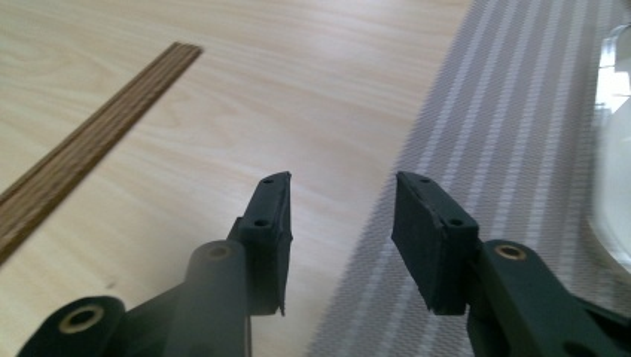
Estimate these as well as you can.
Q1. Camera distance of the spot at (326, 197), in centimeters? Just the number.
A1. 15.4

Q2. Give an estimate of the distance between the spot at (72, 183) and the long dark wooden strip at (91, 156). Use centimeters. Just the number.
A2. 1.8

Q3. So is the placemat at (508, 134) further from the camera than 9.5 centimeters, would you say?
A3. yes

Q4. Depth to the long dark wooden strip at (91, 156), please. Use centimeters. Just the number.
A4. 18.3

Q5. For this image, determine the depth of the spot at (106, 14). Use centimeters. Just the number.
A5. 27.8

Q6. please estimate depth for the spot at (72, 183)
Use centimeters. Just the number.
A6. 17.7

